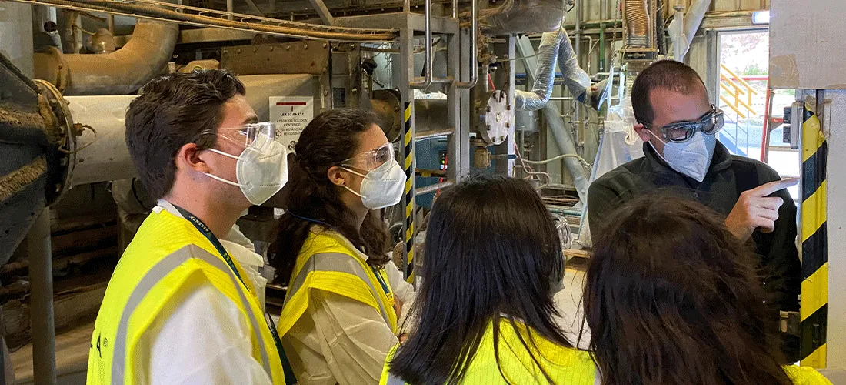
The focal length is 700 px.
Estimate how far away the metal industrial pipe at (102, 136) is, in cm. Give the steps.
Opposite edges: (98, 95), (98, 182)
Physical span ≈ 30.6 cm
Span in pixels = 182 - 95 = 87 px
Depth = focal length × physical span / span in pixels = 700 × 30.6 / 87 = 246.2 cm
